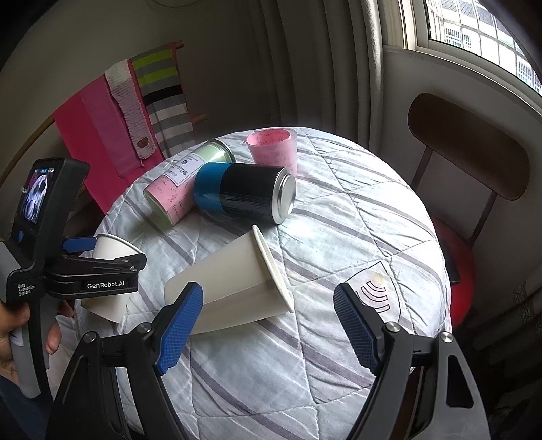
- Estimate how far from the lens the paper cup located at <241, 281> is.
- 5.1 in
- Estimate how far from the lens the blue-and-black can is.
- 8.7 in
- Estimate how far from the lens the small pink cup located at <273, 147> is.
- 9.7 in
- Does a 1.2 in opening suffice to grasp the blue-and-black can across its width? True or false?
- False
